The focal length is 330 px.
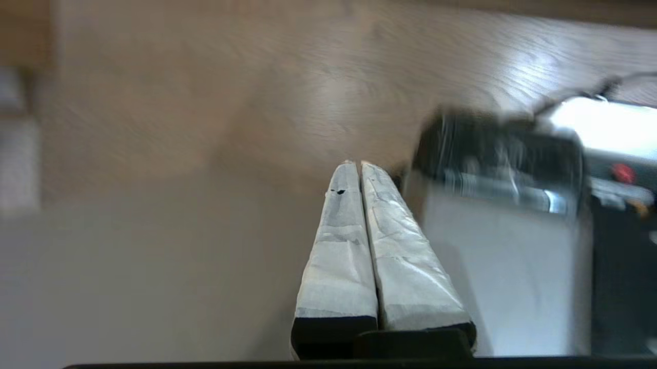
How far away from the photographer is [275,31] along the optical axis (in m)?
1.022

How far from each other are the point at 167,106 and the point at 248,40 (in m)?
0.394

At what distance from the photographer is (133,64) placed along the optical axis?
119.8cm

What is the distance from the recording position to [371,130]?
1005mm

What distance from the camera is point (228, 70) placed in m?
1.098

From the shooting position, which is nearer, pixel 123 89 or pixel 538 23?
pixel 538 23

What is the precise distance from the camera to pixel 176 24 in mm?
1117

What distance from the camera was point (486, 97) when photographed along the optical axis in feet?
2.947

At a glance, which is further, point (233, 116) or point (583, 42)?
point (233, 116)

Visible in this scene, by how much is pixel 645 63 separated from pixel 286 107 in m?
0.936

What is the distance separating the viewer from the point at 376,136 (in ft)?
3.291

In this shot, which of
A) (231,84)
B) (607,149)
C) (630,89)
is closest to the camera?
(607,149)

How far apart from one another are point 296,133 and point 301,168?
11.5cm

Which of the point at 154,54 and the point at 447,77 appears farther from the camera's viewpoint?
the point at 154,54

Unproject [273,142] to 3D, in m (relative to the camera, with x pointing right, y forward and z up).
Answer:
(-0.177, 1.104, 0.156)

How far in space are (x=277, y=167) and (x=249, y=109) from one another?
21.2cm

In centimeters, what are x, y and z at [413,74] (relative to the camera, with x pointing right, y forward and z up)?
(24.4, 93.7, 32.4)

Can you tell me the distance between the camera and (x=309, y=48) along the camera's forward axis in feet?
3.295

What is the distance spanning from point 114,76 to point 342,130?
899 millimetres

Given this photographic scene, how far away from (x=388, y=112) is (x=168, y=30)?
79.8 cm

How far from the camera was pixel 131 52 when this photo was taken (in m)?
1.190

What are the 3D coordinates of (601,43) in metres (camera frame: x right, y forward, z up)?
(0.671, 0.805, 0.356)

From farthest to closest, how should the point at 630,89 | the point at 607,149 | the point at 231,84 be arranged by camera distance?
the point at 231,84 > the point at 630,89 > the point at 607,149
